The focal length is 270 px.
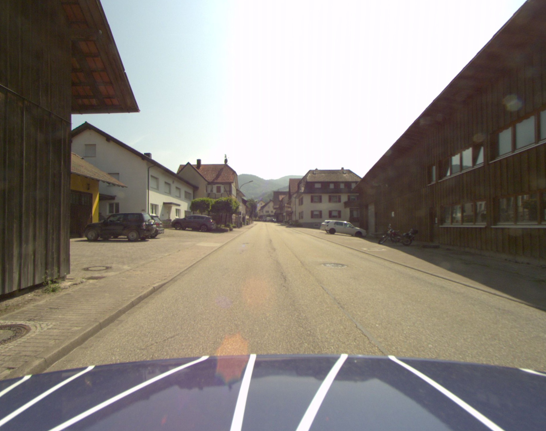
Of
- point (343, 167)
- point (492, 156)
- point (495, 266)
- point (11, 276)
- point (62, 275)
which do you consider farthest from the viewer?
point (343, 167)

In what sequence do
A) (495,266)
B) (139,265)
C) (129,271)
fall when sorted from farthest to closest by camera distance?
(495,266), (139,265), (129,271)

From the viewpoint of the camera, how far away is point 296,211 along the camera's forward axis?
224 ft

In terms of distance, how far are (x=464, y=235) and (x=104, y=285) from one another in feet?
46.3

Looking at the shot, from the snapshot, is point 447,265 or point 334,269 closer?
point 334,269

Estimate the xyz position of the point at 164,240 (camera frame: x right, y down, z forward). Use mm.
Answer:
(-8054, 1817, 19232)

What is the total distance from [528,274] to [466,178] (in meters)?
5.45

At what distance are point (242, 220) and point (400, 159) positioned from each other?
1206 inches

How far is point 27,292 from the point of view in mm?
4605

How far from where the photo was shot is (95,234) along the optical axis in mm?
15841

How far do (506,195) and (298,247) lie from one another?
8.81 metres

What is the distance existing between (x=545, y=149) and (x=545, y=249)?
2.86 meters

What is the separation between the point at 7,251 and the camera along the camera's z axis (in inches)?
165

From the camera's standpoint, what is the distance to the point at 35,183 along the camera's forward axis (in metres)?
4.78

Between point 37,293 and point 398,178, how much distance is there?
76.8 ft

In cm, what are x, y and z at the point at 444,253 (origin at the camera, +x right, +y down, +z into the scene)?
(834, 187, 1394)

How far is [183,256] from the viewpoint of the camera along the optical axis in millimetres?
11353

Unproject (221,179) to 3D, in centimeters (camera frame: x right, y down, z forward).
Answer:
(-889, -608, 4527)

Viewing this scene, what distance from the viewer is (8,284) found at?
13.9 feet

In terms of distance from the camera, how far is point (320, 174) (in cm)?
5701

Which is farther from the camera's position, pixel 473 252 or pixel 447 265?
pixel 473 252

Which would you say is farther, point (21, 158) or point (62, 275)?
point (62, 275)

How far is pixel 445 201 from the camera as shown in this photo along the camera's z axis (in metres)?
14.5
